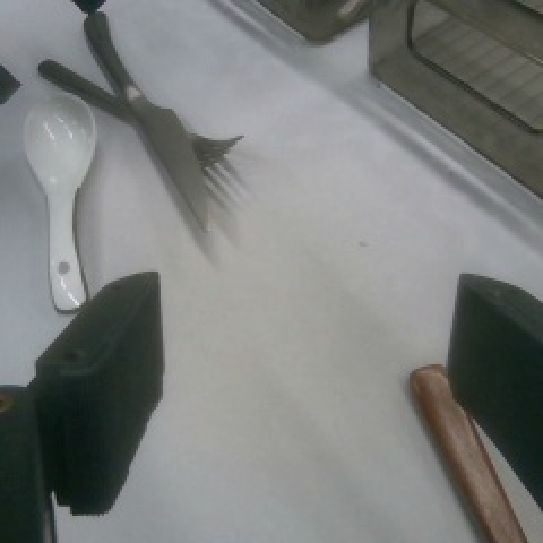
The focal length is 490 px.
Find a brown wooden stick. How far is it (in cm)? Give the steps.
Position in the image: (462, 451)
Endpoints: (447, 467), (485, 448)
Size in the image = sqrt((485 - 447)**2 + (467 - 448)**2) = 42 px
Actual size ~ 1.5 cm
Distance from the camera = focal length * actual size / size in the image = 490 * 1.5 / 42 = 17.5 cm
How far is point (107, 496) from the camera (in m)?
0.071
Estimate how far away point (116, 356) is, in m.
0.073
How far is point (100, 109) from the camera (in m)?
0.303
